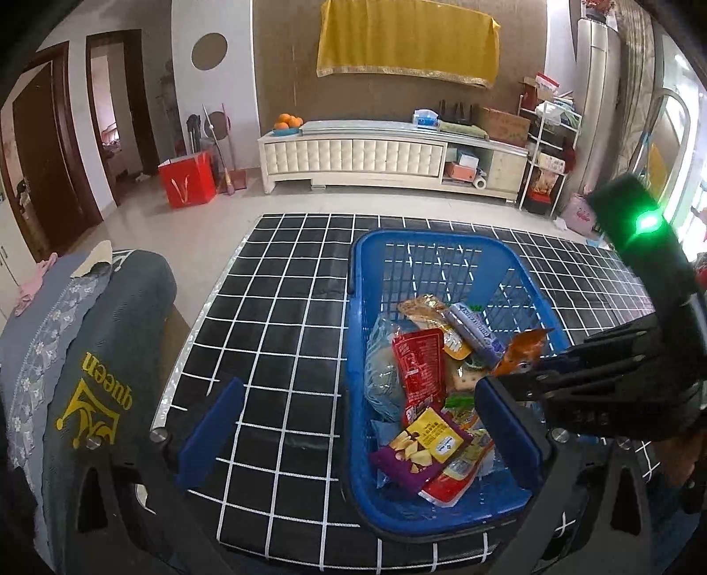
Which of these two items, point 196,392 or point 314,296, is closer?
point 196,392

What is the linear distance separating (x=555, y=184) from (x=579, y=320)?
5.497 feet

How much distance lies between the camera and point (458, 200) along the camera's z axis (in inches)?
62.55

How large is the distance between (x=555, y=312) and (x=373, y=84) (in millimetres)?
1770

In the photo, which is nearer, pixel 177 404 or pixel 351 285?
pixel 351 285

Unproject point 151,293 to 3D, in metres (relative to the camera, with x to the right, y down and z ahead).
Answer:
(-0.467, -0.008, 0.486)

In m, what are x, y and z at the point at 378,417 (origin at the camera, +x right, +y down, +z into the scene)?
(0.020, 0.115, 0.241)

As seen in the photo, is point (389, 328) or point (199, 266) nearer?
point (389, 328)

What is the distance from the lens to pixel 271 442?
23.8 cm

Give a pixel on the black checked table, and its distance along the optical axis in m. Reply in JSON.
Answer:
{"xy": [283, 310], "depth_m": 0.366}

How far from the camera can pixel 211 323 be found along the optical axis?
0.345 metres

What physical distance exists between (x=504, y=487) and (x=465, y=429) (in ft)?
0.291

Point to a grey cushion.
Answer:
[102,354]

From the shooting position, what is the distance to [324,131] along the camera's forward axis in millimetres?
1353

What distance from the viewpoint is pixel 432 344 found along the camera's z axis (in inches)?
9.68

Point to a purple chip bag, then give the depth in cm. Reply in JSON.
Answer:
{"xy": [424, 442], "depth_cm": 20.3}

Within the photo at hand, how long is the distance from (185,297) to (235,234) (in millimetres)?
465

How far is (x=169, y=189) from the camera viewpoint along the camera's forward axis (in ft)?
4.775

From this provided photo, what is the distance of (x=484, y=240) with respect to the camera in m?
0.270

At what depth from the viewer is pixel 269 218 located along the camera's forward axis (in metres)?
0.547
